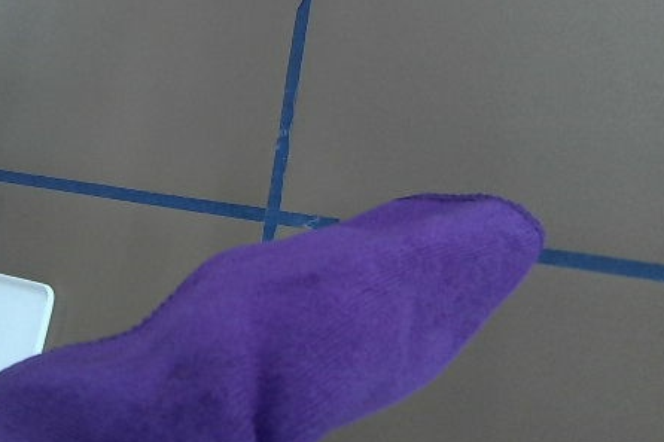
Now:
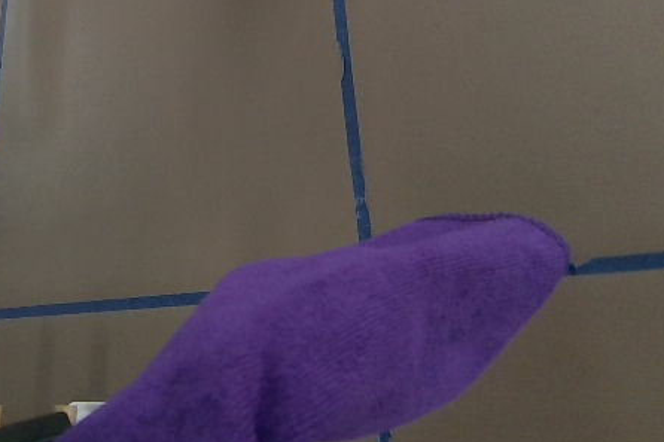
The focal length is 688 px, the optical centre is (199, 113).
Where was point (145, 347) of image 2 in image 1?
[36, 225]
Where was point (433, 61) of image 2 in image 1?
[394, 12]
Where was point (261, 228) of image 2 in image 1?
[179, 136]
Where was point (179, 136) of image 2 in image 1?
[120, 24]
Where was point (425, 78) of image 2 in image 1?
[380, 26]
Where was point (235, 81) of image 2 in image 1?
out of view
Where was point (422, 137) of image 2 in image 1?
[361, 85]
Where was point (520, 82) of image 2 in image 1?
[471, 54]
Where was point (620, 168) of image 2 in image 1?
[539, 162]
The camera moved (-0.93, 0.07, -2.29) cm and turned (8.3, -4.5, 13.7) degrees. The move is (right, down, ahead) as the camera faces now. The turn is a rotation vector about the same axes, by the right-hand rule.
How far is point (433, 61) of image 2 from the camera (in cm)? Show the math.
In image 1: (394, 12)
Lens distortion: small
With the camera's turn undone = (394, 12) rotated by (-8.3, 4.5, -13.7) degrees = (432, 60)
Shift in x = 432 - 433 = -1 px, too small to triangulate
Depth: about 51.7 cm
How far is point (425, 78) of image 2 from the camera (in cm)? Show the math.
In image 1: (380, 26)
Lens distortion: small
With the camera's turn undone = (380, 26) rotated by (-8.3, 4.5, -13.7) degrees = (422, 77)
Shift in x = 422 - 425 = -3 px, too small to triangulate
Depth: about 51.6 cm
